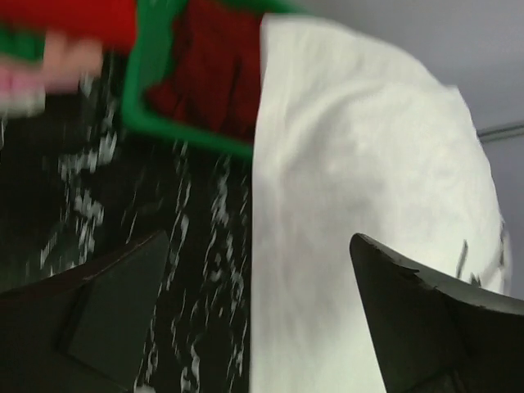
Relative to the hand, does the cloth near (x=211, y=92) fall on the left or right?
Left.

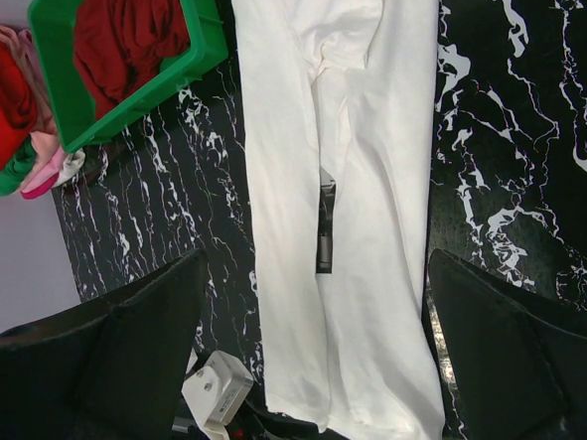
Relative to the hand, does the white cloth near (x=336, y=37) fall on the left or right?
Right.

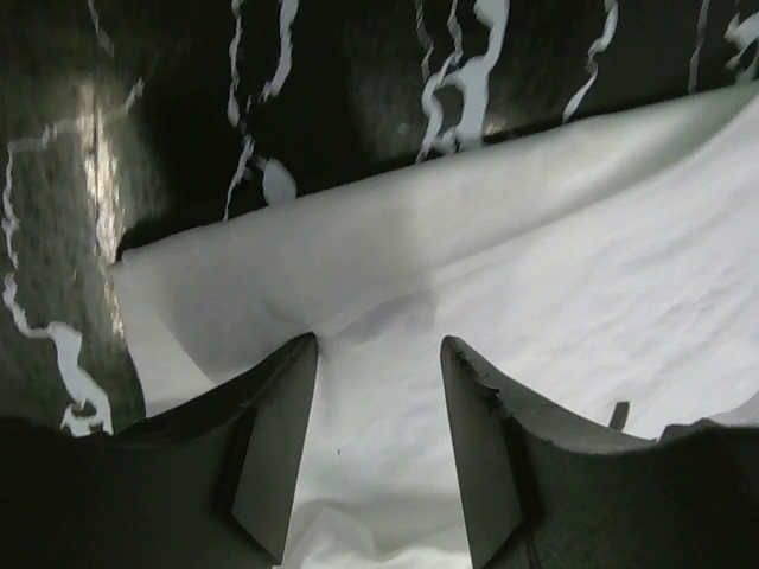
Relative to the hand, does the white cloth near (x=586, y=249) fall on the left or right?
Right.

